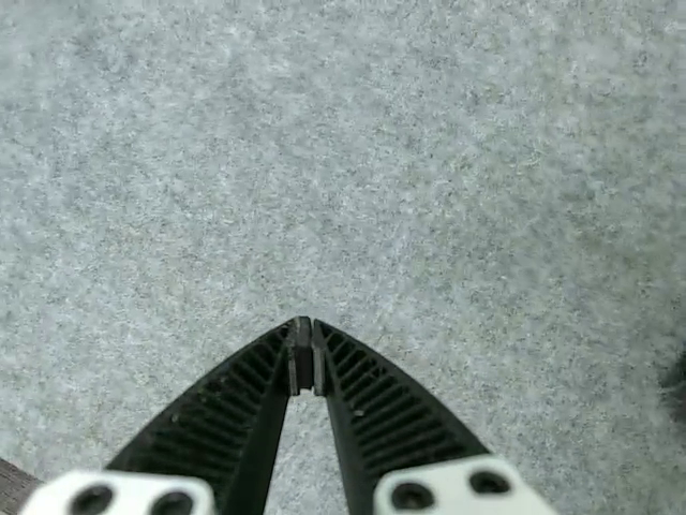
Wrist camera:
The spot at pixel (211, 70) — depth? Looks like 25.1 cm.
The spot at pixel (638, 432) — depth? Looks like 26.9 cm.
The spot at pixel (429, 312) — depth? Looks like 26.4 cm.
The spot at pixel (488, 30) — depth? Looks like 24.4 cm.
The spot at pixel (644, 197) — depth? Looks like 25.1 cm.
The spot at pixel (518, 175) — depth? Looks like 25.2 cm.
